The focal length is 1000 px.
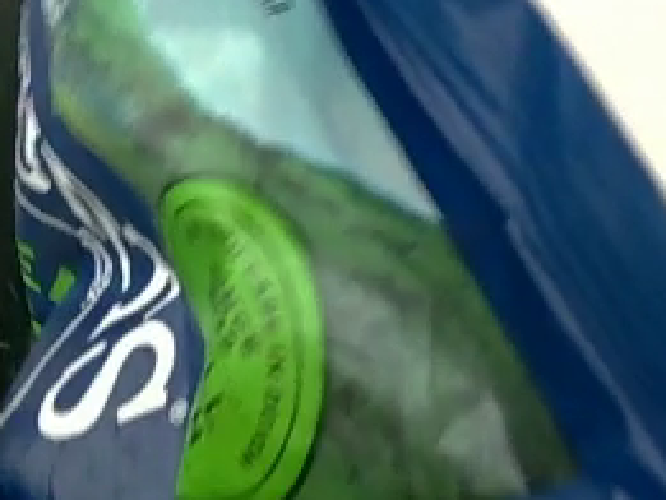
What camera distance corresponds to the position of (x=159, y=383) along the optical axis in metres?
0.09

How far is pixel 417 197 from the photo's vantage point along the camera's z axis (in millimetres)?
67

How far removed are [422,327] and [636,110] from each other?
2.147ft

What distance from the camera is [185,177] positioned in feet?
0.26

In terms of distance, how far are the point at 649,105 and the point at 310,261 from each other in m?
0.65

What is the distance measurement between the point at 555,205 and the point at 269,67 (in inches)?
0.92

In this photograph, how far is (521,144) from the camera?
0.216 ft

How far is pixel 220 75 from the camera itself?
0.254 ft

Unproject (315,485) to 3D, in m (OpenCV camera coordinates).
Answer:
(-0.001, 0.017, 0.073)

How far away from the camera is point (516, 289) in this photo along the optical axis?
0.06m

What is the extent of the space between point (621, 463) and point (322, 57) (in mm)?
33

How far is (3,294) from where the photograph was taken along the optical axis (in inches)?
7.42

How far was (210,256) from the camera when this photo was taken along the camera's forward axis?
0.08 metres

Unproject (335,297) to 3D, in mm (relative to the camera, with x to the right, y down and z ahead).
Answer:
(0, 3, 71)

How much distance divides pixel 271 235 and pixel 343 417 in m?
0.01

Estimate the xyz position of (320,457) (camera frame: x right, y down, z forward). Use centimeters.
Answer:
(-0.1, 1.5, 7.2)

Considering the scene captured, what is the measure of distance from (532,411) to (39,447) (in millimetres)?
59

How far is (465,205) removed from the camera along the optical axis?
6.5 cm
